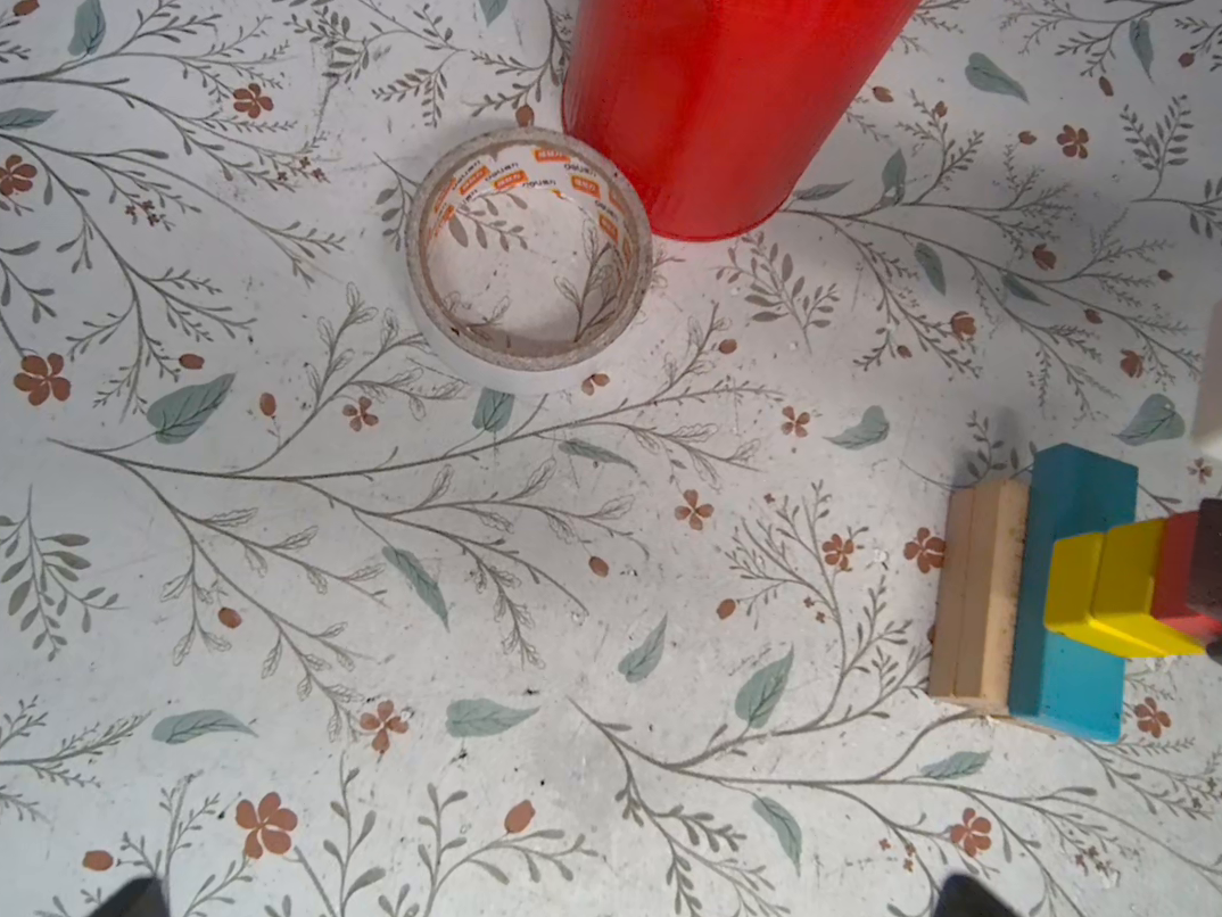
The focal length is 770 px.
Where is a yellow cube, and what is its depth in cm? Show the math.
Position in the image: (1120, 614)
Endpoints: (1115, 528), (1151, 653)
Apparent size = sqrt((1151 - 1115)^2 + (653 - 528)^2) = 130 px
Real size ≈ 3.7 cm
Distance from the camera = focal length * real size / apparent size = 770 * 3.7 / 130 = 21.9 cm
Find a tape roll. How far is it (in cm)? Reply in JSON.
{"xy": [528, 231], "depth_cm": 30.6}
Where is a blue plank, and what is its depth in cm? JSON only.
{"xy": [1066, 680], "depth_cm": 24.8}
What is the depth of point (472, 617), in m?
0.272
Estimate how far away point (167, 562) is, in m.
0.263
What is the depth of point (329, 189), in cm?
29.9
